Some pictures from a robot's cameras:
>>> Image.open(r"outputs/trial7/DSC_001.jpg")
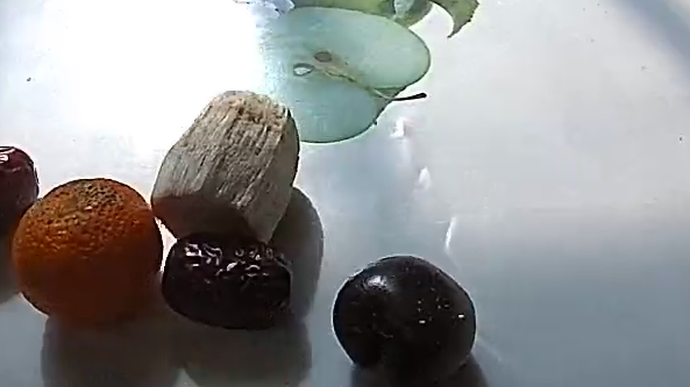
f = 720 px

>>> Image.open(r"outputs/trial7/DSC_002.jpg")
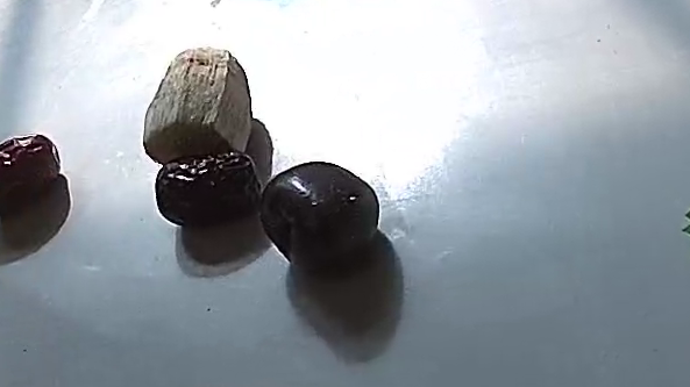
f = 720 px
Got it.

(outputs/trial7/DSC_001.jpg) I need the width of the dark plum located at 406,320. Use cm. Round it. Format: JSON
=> {"value_cm": 3}
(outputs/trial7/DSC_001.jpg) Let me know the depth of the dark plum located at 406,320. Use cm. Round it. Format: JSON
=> {"value_cm": 12}
